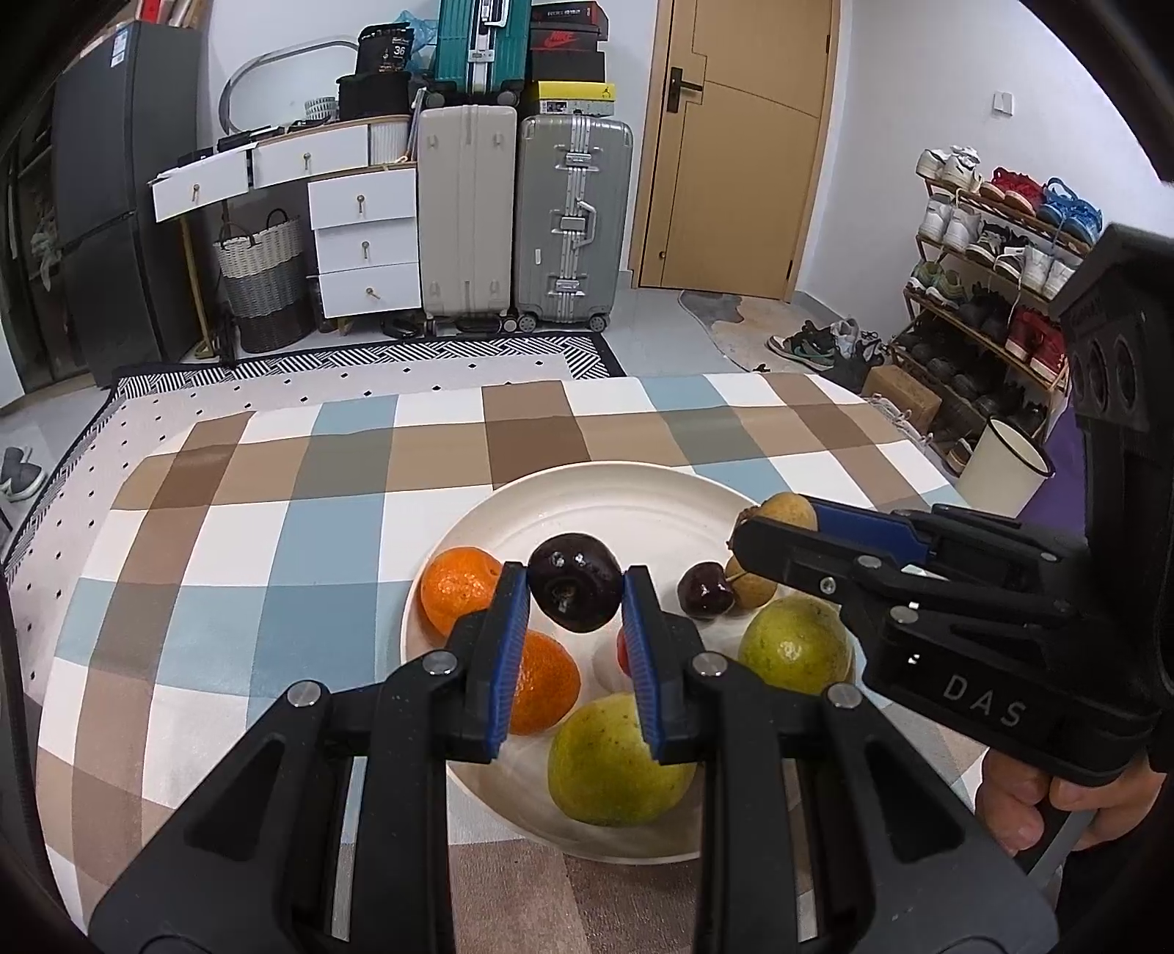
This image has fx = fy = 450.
Prompt: Identify the glossy dark plum and give its position relative to the camera as x, y, z in inches, using the axes x right, y down, z forward.
Response: (0.0, 1.5, 5.0)

